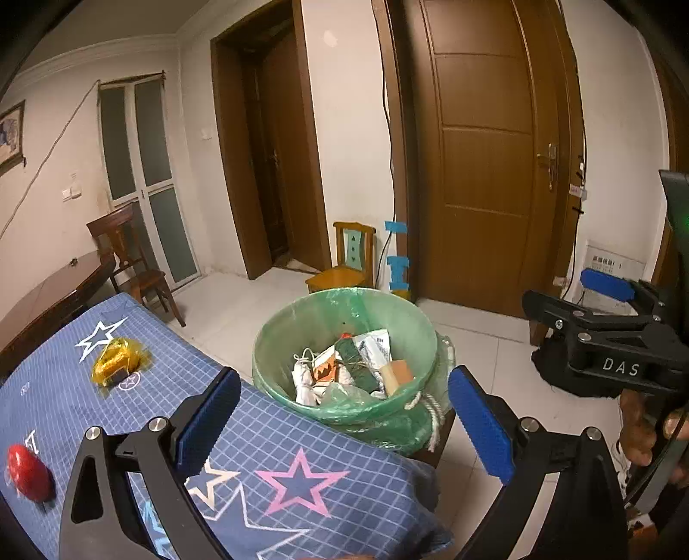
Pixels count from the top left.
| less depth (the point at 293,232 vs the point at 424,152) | point at 424,152 |
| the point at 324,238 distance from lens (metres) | 1.5 |
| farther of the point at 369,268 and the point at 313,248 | point at 313,248 |
